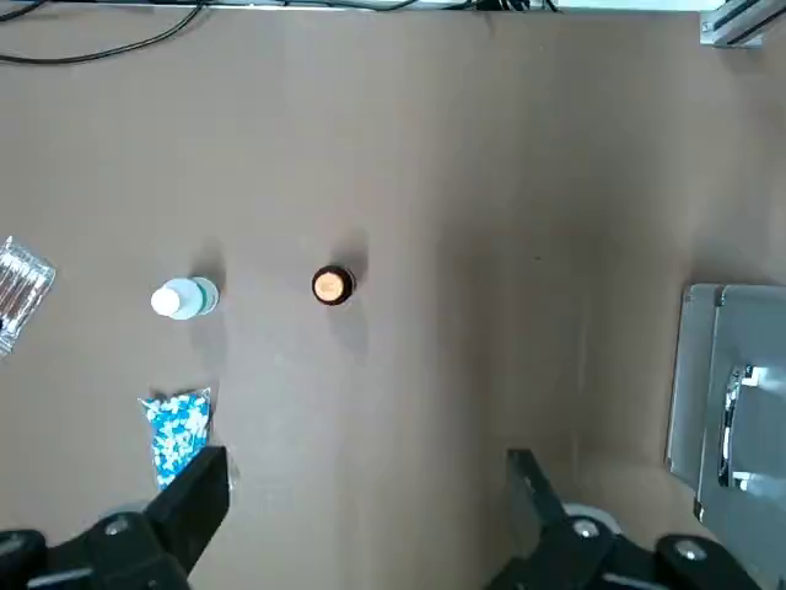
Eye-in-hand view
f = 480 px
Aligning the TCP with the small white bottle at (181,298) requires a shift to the left.
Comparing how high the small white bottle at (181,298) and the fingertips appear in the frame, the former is higher.
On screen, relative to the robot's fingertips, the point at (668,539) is lower.
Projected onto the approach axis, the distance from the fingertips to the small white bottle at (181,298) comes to 34.3 cm.
